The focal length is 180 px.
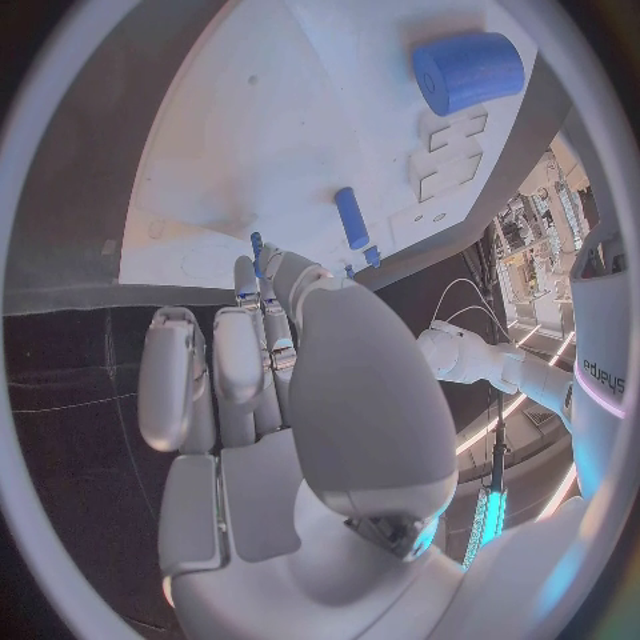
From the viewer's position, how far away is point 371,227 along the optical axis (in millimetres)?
216

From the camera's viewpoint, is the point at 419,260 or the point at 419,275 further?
the point at 419,275

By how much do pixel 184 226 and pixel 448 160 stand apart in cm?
22.4

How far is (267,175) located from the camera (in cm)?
10.4

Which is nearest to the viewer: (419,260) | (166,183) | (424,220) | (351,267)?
(166,183)

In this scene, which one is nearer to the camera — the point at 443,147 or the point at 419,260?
the point at 443,147

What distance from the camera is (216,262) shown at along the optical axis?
0.181 meters

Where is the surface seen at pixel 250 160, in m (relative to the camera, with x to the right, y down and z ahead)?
(-0.039, -0.077, 0.089)

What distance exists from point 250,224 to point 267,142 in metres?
0.067

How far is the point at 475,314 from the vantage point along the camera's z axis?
1.877 ft

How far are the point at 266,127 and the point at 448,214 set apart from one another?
0.972 ft

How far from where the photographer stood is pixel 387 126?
89 millimetres

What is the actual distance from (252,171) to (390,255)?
1.083ft

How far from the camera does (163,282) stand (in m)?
0.167

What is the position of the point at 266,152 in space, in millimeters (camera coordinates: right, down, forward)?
(-29, -80, 88)

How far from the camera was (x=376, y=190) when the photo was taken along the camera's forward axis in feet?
0.495

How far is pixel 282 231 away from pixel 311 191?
0.163 ft

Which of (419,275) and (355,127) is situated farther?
(419,275)

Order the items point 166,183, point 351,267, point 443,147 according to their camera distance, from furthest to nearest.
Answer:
point 351,267, point 443,147, point 166,183

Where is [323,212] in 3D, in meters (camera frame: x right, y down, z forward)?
(0.009, -0.082, 0.163)

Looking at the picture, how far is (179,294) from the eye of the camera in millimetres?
207

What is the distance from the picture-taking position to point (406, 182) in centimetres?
14.8

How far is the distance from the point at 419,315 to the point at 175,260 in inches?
30.17
